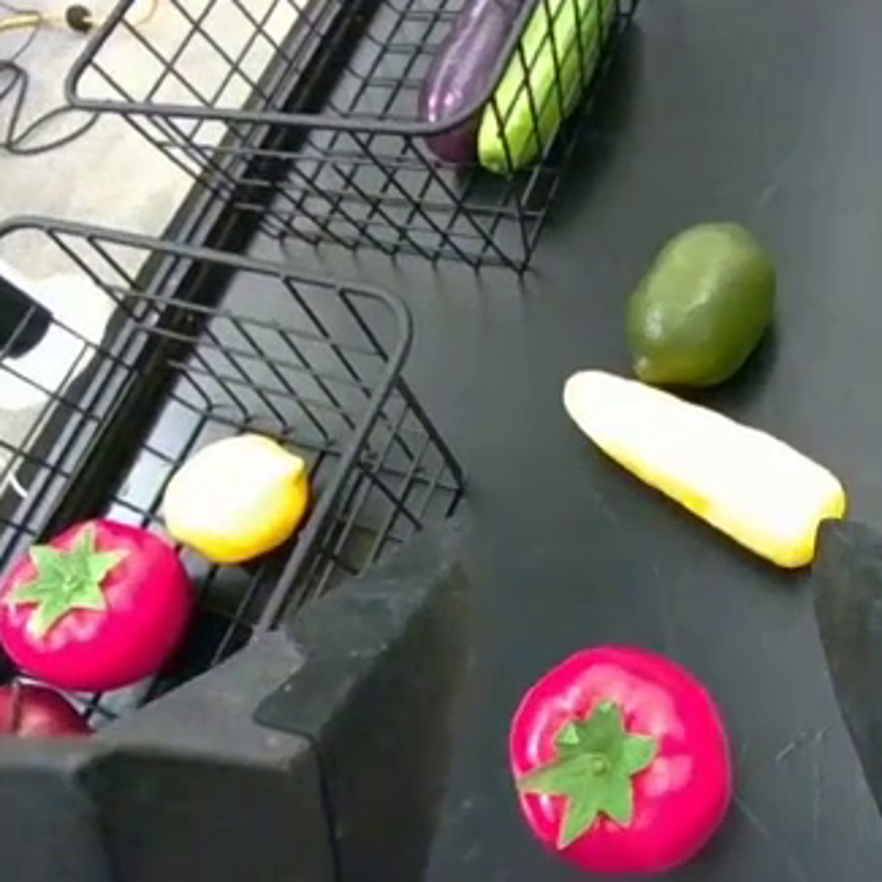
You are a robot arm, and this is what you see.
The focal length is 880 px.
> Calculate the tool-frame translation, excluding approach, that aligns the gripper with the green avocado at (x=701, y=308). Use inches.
Right by 1.6 inches; down by 1.1 inches.
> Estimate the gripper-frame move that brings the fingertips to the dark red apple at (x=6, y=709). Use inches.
Left by 8.9 inches; down by 6.7 inches; forward by 7.0 inches.
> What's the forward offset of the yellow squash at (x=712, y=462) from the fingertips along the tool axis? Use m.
0.197 meters.
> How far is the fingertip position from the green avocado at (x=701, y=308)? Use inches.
9.6 inches.
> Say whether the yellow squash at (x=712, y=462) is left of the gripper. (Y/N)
N.
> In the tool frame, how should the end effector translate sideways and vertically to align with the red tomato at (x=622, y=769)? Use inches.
Right by 0.2 inches; down by 5.2 inches.
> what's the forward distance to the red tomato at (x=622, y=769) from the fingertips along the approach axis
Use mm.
106 millimeters.
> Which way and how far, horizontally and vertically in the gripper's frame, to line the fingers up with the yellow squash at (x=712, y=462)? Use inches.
Right by 1.7 inches; down by 2.9 inches.
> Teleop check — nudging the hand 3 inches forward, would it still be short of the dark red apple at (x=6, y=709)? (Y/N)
Y.
